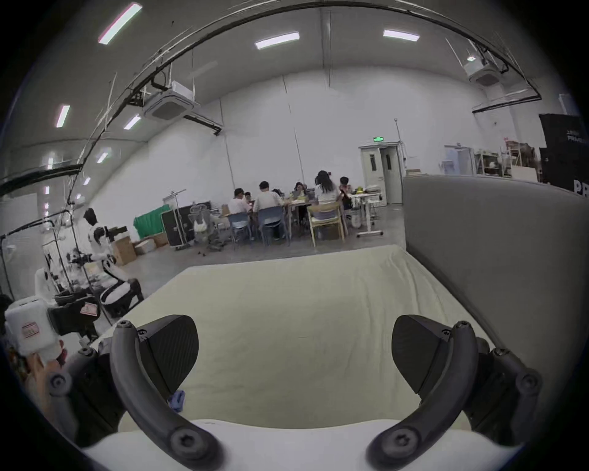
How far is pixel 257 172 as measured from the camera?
5886 millimetres

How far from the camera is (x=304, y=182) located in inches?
227.44

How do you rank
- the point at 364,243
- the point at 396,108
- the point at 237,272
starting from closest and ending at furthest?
the point at 237,272
the point at 364,243
the point at 396,108

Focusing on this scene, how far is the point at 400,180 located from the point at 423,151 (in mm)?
1520

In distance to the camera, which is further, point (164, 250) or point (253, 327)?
point (164, 250)

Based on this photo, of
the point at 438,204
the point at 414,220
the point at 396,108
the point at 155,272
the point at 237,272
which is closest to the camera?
the point at 438,204

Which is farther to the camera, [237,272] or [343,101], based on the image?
[343,101]

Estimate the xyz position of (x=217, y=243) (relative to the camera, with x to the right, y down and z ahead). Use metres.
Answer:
(-1.968, 0.197, 4.213)

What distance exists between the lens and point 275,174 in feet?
19.117

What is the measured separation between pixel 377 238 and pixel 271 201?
2.015m

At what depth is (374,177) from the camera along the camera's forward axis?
5451 millimetres

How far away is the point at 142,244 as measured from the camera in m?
5.351

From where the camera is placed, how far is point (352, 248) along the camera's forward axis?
2638mm

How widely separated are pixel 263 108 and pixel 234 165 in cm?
241.0

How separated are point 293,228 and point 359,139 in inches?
149.98

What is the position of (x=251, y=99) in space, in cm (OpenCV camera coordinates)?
(-159.0, -510.0, 509.8)

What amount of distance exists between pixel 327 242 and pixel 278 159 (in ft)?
12.794

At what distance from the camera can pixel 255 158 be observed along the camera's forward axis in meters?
5.754

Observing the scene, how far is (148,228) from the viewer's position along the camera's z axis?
266.06 inches

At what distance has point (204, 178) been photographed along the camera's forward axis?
621.9 cm

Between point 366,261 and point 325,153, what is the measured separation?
206.64 inches

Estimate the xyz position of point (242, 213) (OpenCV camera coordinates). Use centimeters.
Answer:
(-106.5, -46.6, 347.2)

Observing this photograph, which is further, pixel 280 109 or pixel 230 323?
pixel 280 109
